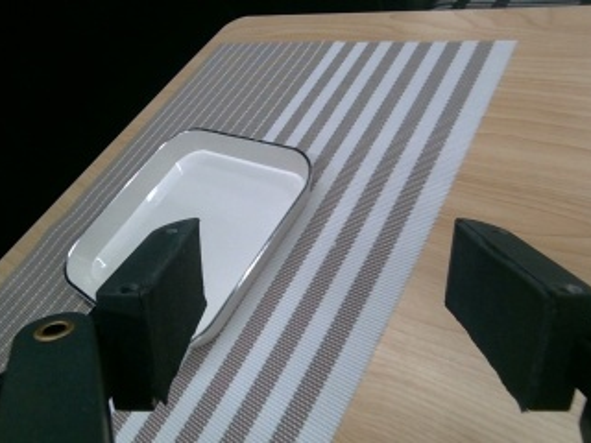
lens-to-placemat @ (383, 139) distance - 27.2 cm
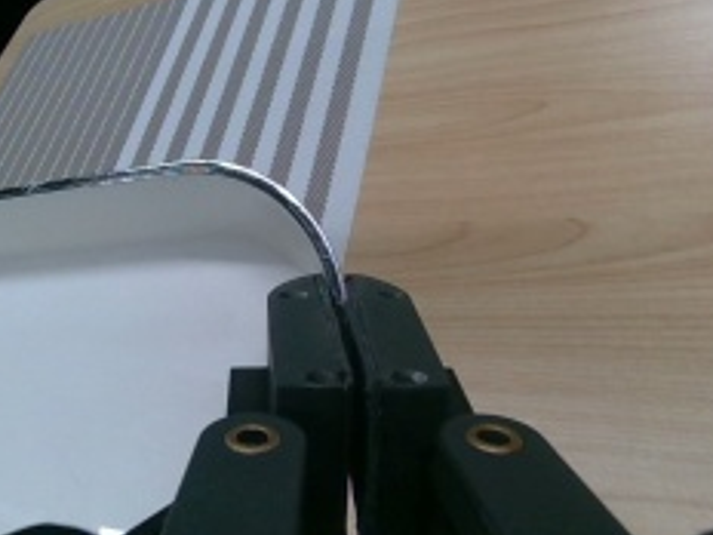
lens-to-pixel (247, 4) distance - 40.7 cm
